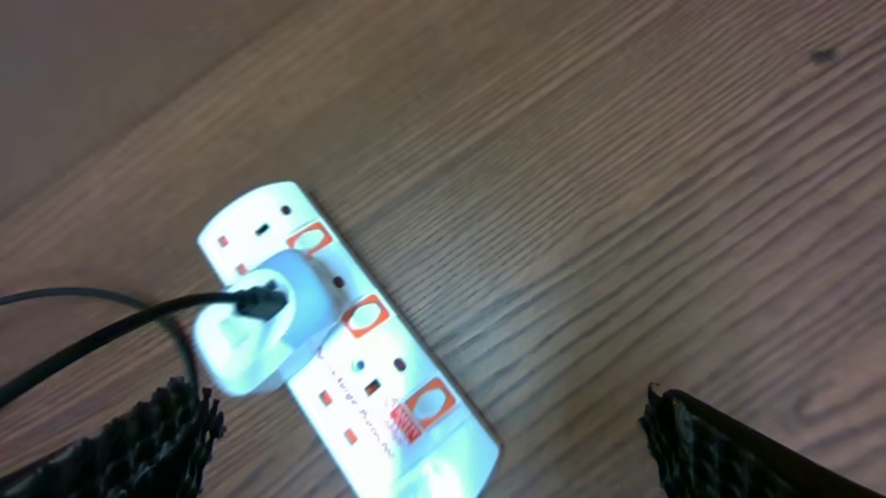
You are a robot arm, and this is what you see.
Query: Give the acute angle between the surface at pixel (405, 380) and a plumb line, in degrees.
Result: 80
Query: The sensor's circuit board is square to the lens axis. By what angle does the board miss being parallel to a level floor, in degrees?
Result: 17
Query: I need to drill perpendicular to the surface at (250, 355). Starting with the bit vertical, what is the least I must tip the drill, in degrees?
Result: 18
